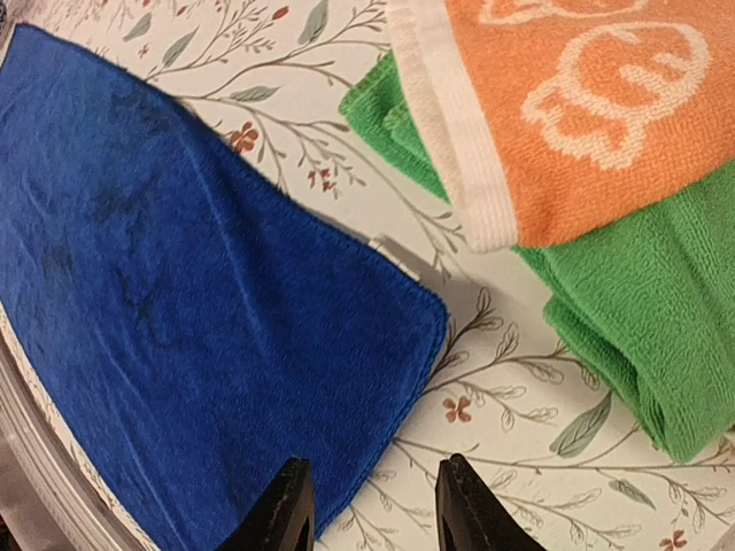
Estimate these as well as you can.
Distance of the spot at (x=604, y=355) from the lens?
Maybe 10.4 centimeters.

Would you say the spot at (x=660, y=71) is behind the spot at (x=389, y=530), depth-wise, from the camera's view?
No.

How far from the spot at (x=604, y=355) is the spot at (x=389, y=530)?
They're about 12.5 centimeters apart.

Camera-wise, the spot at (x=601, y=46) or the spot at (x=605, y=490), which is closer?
It looks like the spot at (x=601, y=46) is nearer.

